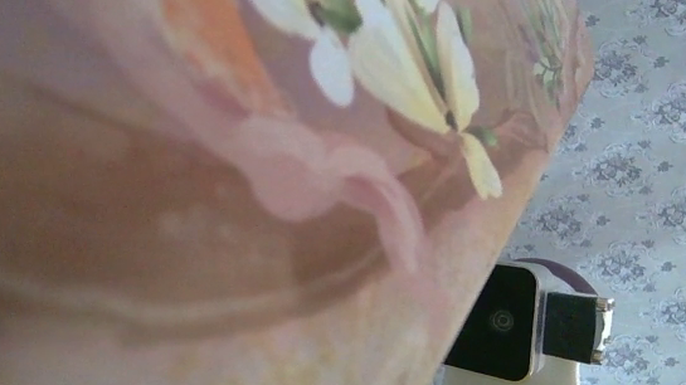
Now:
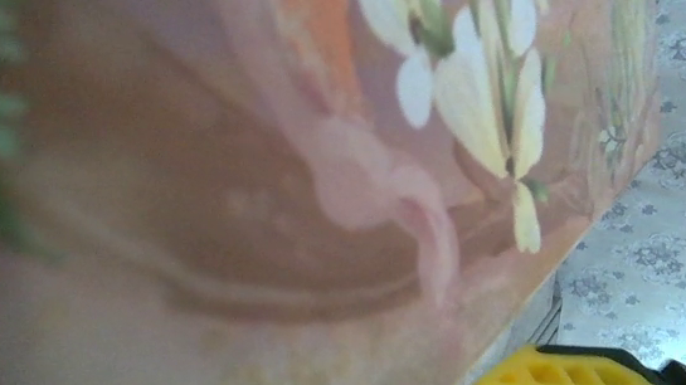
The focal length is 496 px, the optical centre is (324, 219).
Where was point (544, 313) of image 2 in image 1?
out of view
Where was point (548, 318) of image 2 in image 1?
out of view
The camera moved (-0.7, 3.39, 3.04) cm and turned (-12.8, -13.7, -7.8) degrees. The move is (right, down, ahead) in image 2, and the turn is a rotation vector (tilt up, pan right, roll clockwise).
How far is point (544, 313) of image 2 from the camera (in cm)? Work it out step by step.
Same point in image 1: out of view, so can't triangulate
Estimated depth ≈ 58.3 cm
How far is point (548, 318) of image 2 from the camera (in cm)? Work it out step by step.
Same point in image 1: out of view, so can't triangulate
Estimated depth ≈ 60.7 cm
